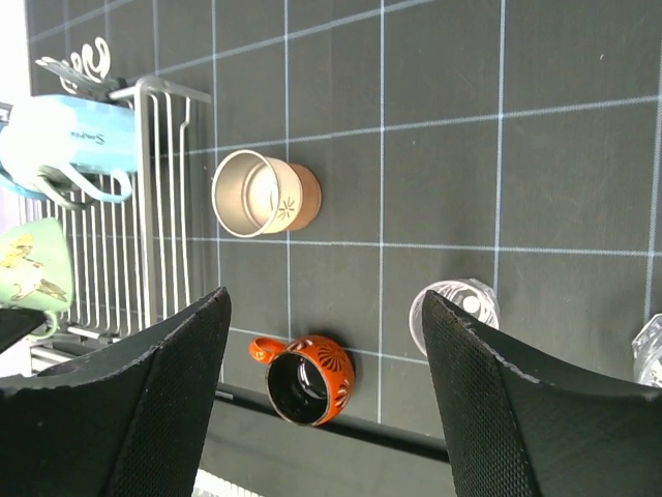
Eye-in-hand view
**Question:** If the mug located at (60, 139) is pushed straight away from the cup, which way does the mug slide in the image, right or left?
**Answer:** left

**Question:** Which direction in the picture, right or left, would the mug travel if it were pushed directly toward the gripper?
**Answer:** right

